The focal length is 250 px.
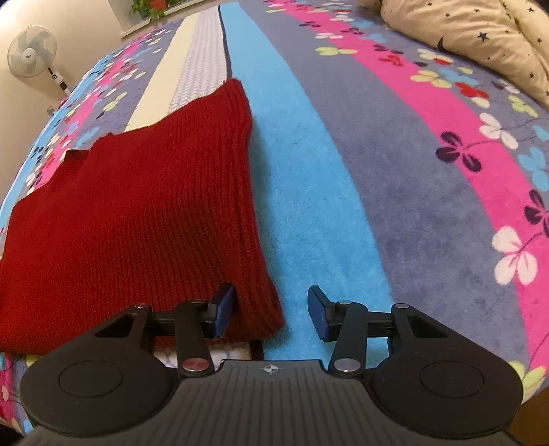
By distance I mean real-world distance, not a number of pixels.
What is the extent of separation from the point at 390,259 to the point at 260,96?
0.923 feet

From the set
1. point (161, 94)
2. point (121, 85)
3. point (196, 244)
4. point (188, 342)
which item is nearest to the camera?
point (188, 342)

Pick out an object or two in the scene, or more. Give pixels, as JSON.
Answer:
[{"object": "potted plant", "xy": [154, 7]}, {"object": "white standing fan", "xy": [33, 51]}]

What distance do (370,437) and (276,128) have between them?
0.294 m

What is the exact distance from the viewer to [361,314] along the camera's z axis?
0.085m

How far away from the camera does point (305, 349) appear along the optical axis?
16.3 centimetres

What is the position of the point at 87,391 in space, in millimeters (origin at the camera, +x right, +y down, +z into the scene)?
(-41, 36, 38)

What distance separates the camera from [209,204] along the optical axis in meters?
0.154

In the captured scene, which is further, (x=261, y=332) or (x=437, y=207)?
(x=437, y=207)

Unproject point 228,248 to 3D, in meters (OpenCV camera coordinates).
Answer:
(-0.024, 0.011, 0.148)

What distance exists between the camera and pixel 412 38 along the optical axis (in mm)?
421

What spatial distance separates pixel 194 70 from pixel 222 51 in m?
0.096

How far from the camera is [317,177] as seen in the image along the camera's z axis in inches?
9.22

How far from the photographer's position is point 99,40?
1.243 metres

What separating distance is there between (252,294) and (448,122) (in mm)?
310

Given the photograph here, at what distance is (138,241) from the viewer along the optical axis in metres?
0.155

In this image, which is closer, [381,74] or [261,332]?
[261,332]

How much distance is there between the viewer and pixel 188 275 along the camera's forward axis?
0.147 m
